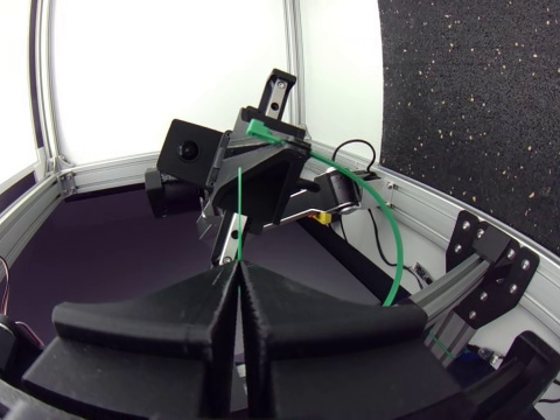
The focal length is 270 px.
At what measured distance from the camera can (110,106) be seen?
0.579 metres

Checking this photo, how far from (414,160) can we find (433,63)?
17.8 cm

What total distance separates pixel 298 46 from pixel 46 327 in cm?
211.4

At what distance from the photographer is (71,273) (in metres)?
1.636

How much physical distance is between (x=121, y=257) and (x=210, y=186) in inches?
86.24

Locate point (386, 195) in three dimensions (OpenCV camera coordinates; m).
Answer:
(0.208, -0.026, 0.486)

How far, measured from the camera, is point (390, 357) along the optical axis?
4.0 cm

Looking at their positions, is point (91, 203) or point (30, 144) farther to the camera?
point (91, 203)

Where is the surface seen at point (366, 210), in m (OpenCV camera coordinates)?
(0.209, 0.003, 0.613)

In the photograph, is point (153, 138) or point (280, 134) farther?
point (153, 138)

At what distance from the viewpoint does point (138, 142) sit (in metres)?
0.654

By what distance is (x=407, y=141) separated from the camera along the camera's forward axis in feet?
1.445

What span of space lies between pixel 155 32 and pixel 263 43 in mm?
319

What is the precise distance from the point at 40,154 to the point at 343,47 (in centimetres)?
83.1

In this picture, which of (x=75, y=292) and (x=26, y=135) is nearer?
(x=26, y=135)

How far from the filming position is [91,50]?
1.600ft

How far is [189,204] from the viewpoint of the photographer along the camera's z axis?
25.8cm

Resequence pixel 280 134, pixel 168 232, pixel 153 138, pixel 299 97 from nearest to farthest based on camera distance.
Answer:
pixel 280 134 → pixel 153 138 → pixel 299 97 → pixel 168 232

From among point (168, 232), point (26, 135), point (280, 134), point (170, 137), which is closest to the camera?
point (280, 134)

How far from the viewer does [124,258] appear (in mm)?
1918

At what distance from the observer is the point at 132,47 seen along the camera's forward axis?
53.9 cm

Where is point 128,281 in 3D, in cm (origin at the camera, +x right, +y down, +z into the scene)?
(-109.1, 54.9, 167.6)

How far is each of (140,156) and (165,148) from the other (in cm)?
54.2
